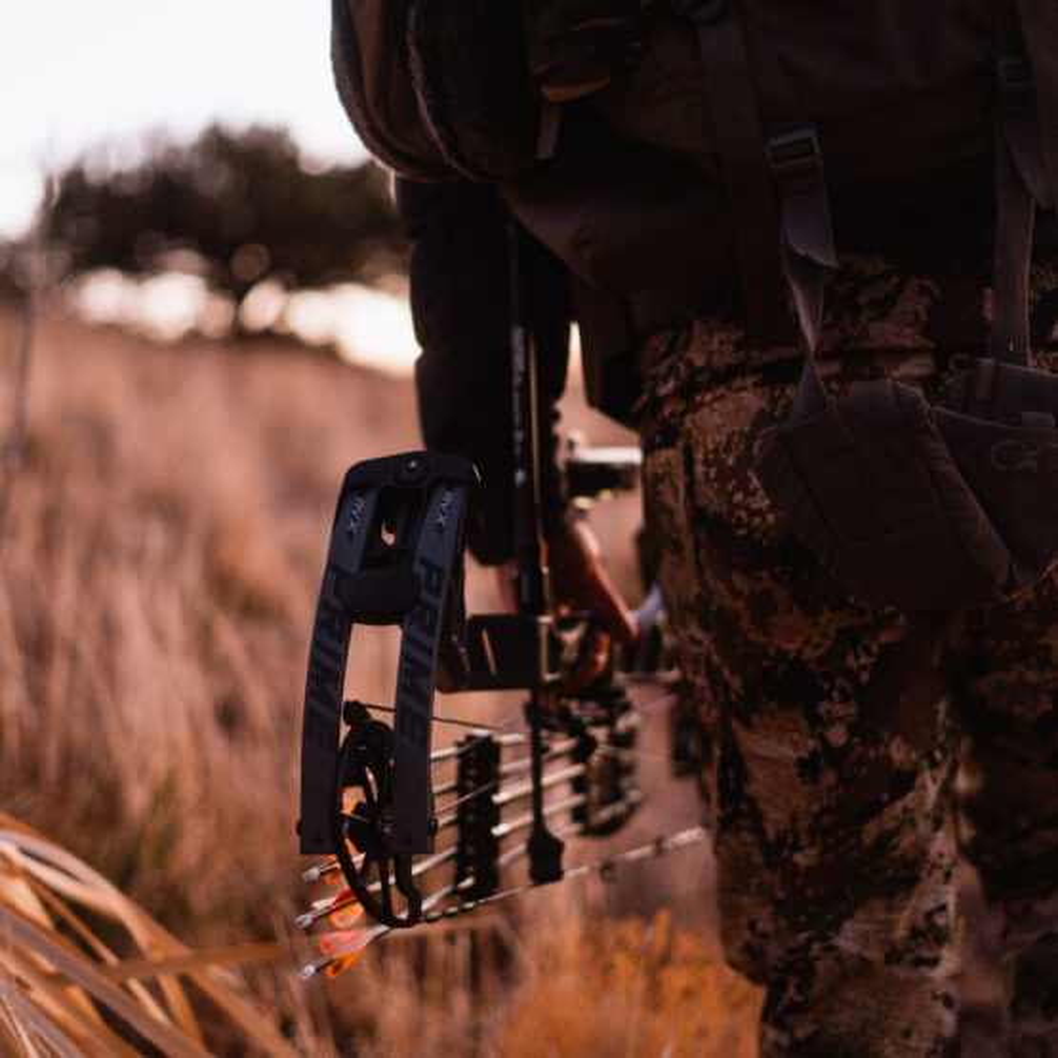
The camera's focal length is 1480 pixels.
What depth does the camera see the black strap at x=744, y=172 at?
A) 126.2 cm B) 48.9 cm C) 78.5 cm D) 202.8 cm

A)

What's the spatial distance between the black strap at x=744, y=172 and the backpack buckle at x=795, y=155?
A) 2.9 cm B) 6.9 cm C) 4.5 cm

C)

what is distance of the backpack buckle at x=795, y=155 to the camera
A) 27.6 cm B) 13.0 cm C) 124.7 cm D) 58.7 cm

C)

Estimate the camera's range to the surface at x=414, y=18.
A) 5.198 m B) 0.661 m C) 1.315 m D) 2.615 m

C)

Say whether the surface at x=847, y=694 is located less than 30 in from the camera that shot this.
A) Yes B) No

B)

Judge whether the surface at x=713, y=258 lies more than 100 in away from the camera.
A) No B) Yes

A)

